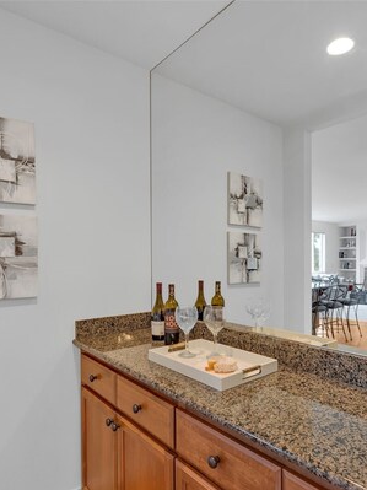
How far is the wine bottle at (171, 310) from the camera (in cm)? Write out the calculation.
Edges: (172, 283), (171, 344)
Physical size ≈ 31.1 cm
Apparent size = sqrt((172 - 171)^2 + (344 - 283)^2) = 61 px
Focal length ≈ 340 px
Depth = focal length * physical size / apparent size = 340 * 31.1 / 61 = 173.3 cm
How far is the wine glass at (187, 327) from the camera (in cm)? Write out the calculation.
Edges: (186, 307), (186, 357)
Physical size ≈ 22.2 cm
Apparent size = 357 - 307 = 50 px
Depth = focal length * physical size / apparent size = 340 * 22.2 / 50 = 151.0 cm
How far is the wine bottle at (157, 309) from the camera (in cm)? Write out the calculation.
Edges: (157, 282), (157, 343)
Physical size ≈ 32.3 cm
Apparent size = 343 - 282 = 61 px
Depth = focal length * physical size / apparent size = 340 * 32.3 / 61 = 180.0 cm
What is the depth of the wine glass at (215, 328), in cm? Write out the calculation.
Edges: (213, 305), (213, 356)
Physical size ≈ 21.6 cm
Apparent size = 356 - 305 = 51 px
Depth = focal length * physical size / apparent size = 340 * 21.6 / 51 = 144.0 cm
